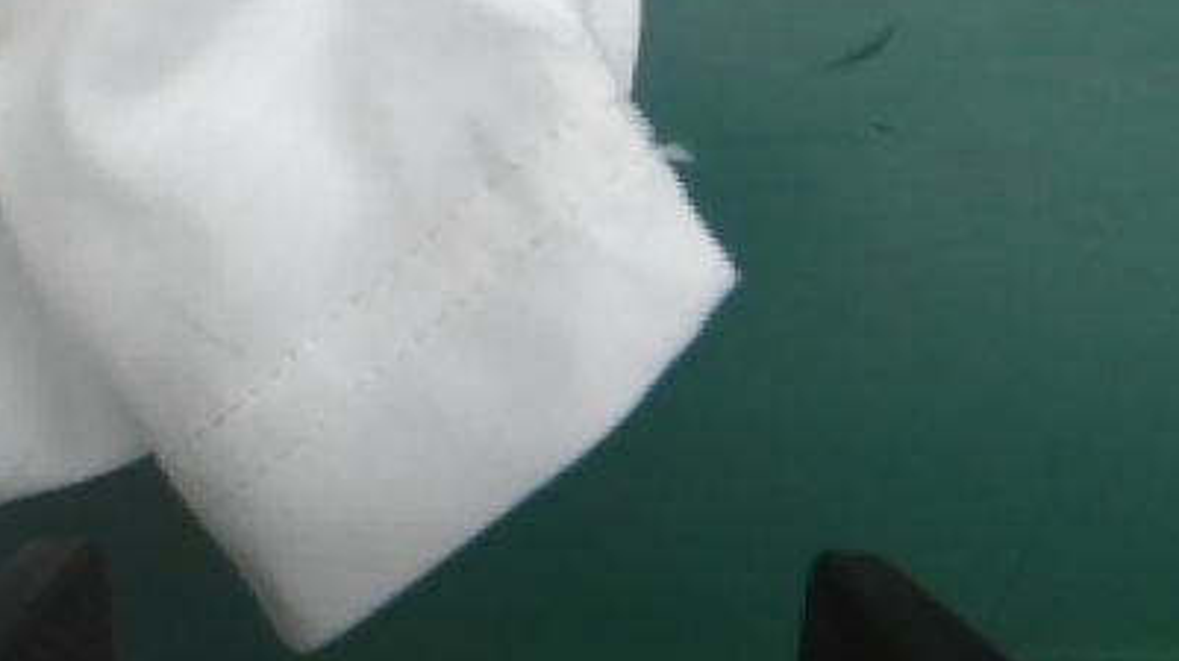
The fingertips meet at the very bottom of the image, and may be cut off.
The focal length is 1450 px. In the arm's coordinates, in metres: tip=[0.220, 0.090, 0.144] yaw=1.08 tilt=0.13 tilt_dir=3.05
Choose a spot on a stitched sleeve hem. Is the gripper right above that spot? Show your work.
Stitched sleeve hem: at (471, 368)
Where the gripper would land: (460, 570)
Error right in the image ≈ 0.000 m
Error up in the image ≈ 0.018 m
Image right, in the arm's axes = (cos(yaw), sin(yaw)) = (cos(1.08), sin(1.08)) = (0.471, 0.882)
Image up, in the arm's axes = (-sin(yaw), cos(yaw)) = (-0.882, 0.471)
Move = error right · image right + error up · image up = 0.000 · (0.471, 0.882) + 0.018 · (-0.882, 0.471) = (-0.016, 0.008) m
Goal = tip + move = (0.220, 0.090) + (-0.016, 0.008) = (0.204, 0.098) m
Length of the move = √((-0.016)² + 0.008²) = 0.018 m
Lined up (within 0.02 m)? 0.018 < 0.02, so yes
